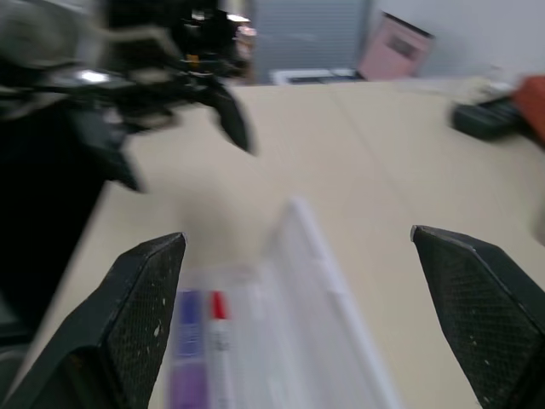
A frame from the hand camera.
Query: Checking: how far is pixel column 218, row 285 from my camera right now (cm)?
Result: 31.7 centimetres
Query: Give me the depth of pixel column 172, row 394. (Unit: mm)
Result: 233 millimetres
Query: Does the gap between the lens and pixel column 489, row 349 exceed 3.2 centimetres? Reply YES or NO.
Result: YES
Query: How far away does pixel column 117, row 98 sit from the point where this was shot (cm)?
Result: 21.8 centimetres
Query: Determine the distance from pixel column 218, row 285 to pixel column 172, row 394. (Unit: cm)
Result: 10.3 centimetres
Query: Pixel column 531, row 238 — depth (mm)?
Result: 371 millimetres
